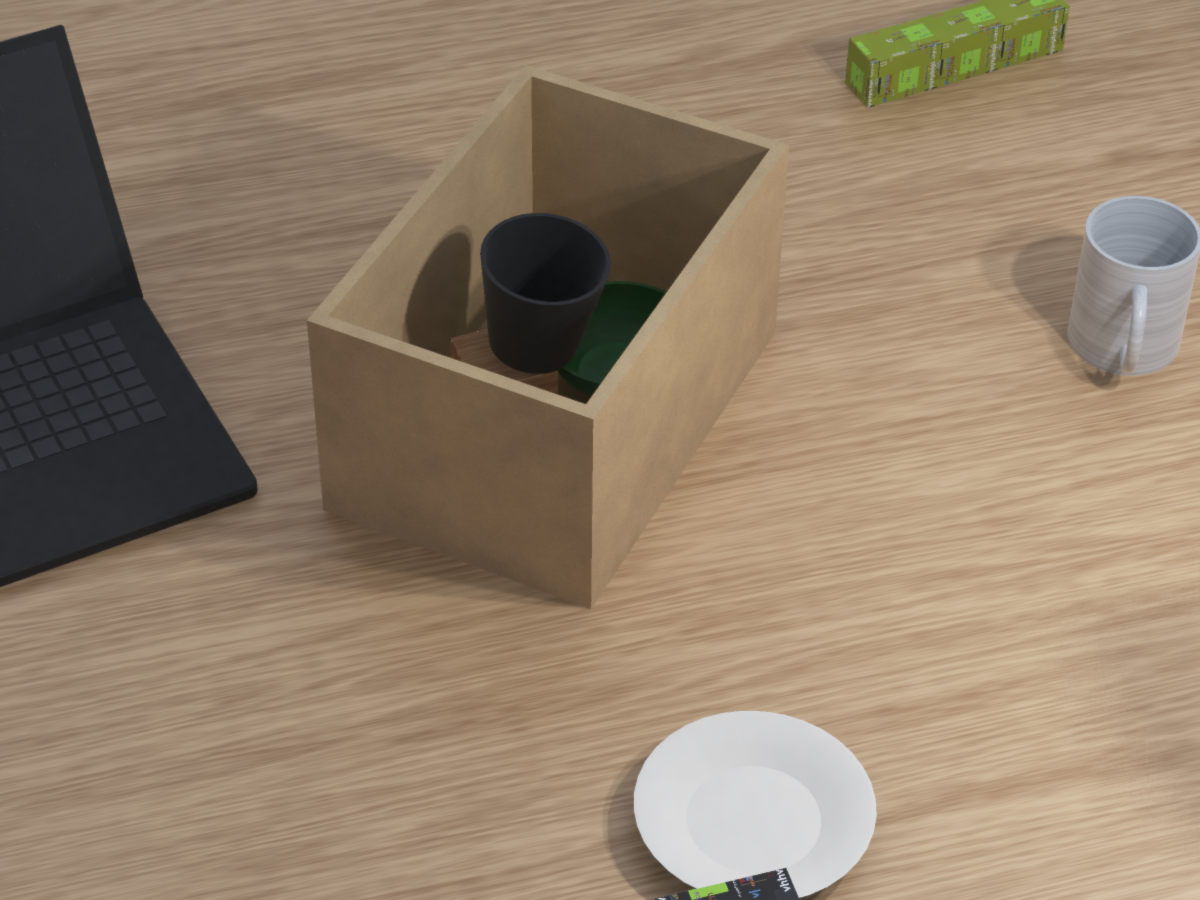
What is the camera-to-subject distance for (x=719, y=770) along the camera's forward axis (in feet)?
5.476

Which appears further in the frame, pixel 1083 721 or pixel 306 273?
pixel 306 273

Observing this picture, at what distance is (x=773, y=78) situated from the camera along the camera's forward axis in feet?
7.155

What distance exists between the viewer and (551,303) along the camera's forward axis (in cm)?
177.4

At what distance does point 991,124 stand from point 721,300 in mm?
425

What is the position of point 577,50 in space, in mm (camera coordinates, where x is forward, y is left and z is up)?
(2205, 18, 322)

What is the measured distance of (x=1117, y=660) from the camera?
1742 mm

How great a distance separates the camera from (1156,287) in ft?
6.160

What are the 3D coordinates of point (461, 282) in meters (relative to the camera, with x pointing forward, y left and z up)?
(1.900, 0.096, 0.116)

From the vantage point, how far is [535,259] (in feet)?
6.066

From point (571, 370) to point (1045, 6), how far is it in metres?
0.570

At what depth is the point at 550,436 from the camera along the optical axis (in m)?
1.679

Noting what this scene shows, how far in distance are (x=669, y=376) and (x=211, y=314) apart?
38.9 centimetres

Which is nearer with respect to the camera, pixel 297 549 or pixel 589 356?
pixel 297 549

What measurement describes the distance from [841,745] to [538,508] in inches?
9.56

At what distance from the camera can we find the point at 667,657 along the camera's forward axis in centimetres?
174.0

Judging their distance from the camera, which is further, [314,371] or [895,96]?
[895,96]

